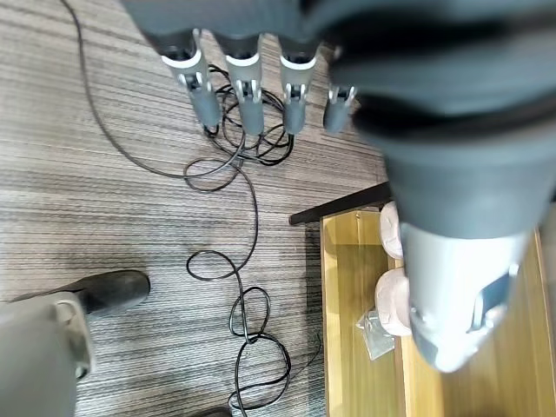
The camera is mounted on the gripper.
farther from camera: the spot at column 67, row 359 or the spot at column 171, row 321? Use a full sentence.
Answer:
Of the spot at column 67, row 359 and the spot at column 171, row 321, the camera is farther from the spot at column 171, row 321.
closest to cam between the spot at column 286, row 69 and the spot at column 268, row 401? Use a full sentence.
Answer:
Of the spot at column 286, row 69 and the spot at column 268, row 401, the shallower in depth is the spot at column 286, row 69.
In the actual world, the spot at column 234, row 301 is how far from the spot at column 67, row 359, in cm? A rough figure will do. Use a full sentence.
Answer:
The segment joining the spot at column 234, row 301 and the spot at column 67, row 359 has a length of 31 centimetres.
